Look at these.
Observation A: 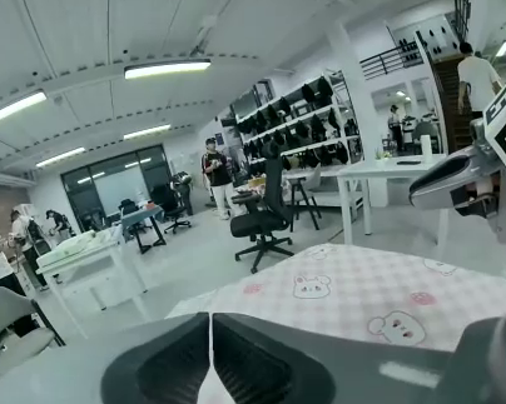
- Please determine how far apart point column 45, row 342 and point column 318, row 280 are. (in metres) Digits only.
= 1.33
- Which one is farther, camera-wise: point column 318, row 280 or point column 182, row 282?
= point column 182, row 282
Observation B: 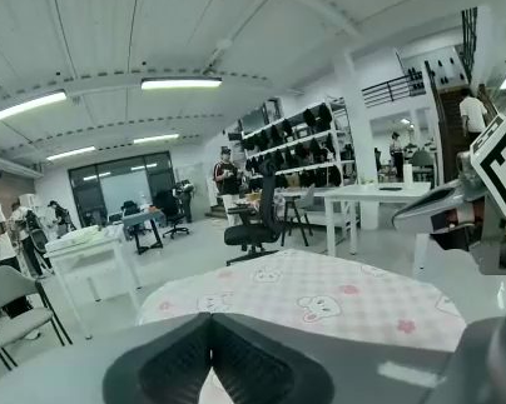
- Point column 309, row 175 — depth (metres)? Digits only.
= 2.81
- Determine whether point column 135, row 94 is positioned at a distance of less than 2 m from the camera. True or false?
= false
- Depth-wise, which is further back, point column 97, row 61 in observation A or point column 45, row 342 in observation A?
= point column 97, row 61 in observation A
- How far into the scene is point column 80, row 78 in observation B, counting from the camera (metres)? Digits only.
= 1.55
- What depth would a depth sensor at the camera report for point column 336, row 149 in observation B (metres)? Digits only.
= 2.42
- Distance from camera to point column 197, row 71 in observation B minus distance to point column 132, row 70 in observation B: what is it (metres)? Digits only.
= 0.55
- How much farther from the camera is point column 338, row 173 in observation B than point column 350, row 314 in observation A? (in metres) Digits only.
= 2.16
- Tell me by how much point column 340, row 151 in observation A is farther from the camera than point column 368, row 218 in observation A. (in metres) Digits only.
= 0.44
